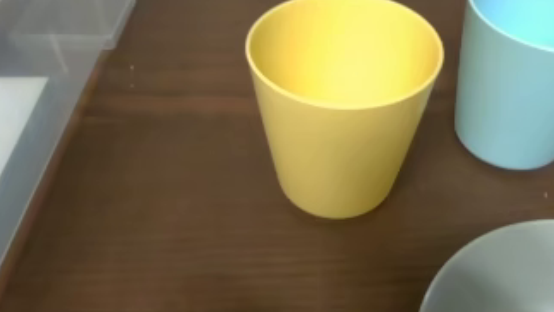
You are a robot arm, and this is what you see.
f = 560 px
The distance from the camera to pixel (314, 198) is 249 mm.
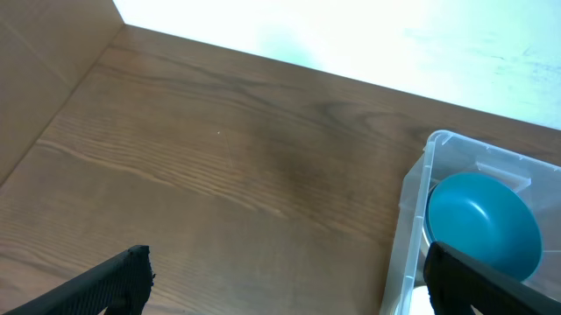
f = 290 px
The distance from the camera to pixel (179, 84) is 623 mm.
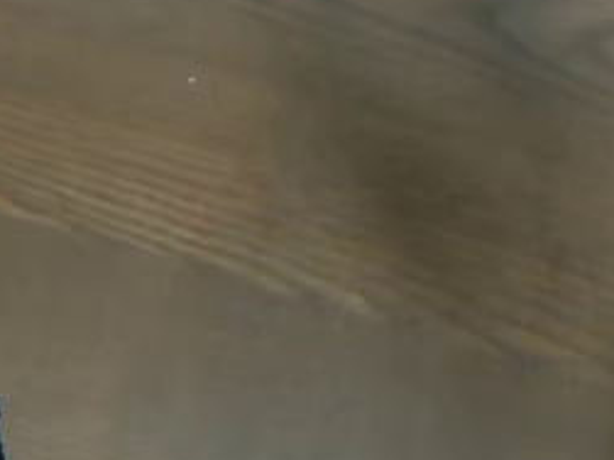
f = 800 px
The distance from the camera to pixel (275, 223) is 540 mm.
